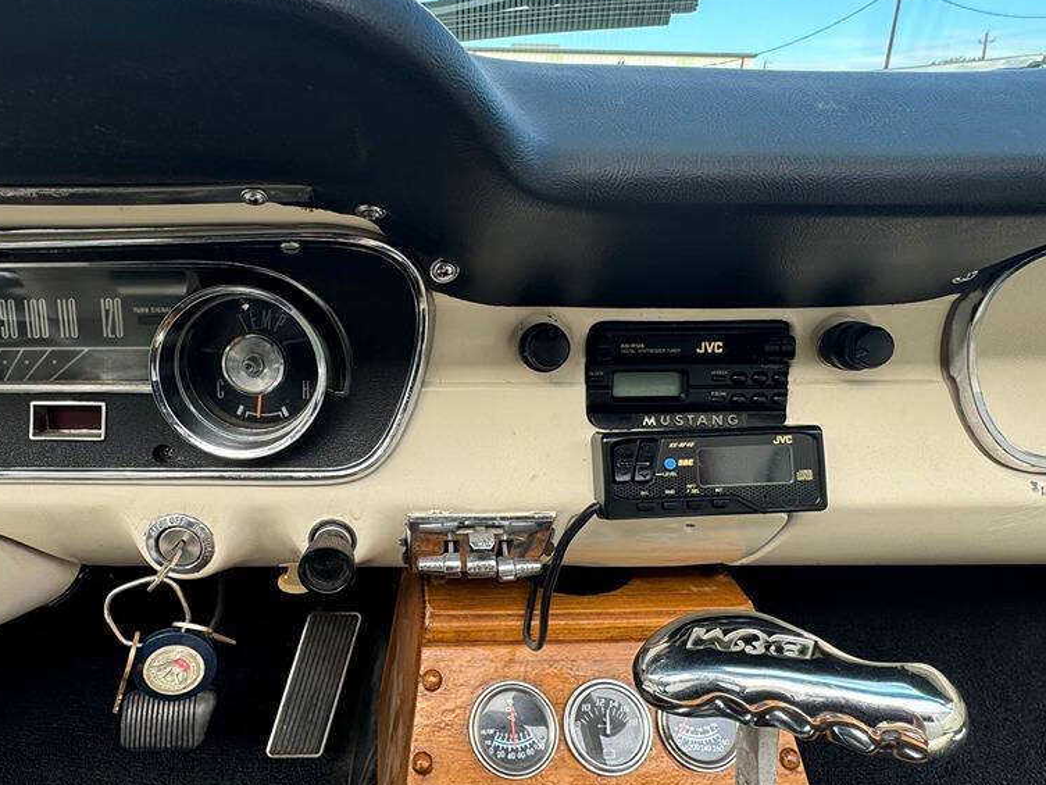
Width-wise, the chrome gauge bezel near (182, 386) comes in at 3.7 inches.
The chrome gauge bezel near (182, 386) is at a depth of 20.1 inches.
